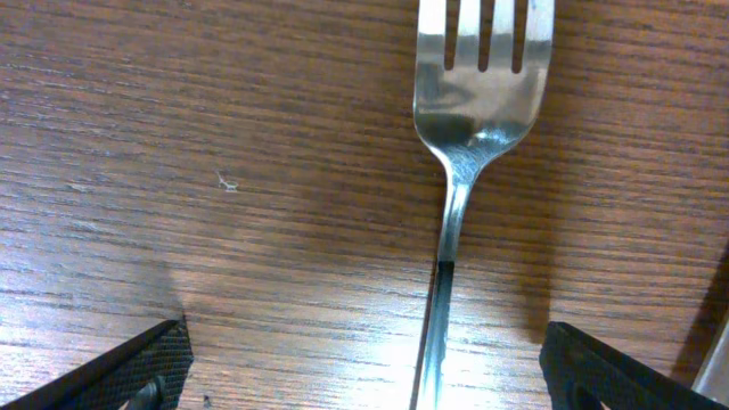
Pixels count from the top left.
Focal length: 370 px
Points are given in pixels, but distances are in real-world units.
### How far from the spot at (76, 56) is the spot at (607, 187)? No need to be exact.
128 millimetres.

### Which of these is closer to the viewer: the spot at (76, 56) or the spot at (204, 382)?
The spot at (76, 56).

### What distance is the spot at (399, 279) from the camera at? No need to be exact.
95 millimetres.

### What's the as-the-crow-flies distance from the spot at (399, 279) to the spot at (204, 382)? No need to be exact.
61 millimetres.

### Guess how far the spot at (512, 238) is from the lens. No need to be exact.
93 millimetres.

### What's the depth to the spot at (547, 87)? No need to be exact.
85 millimetres.

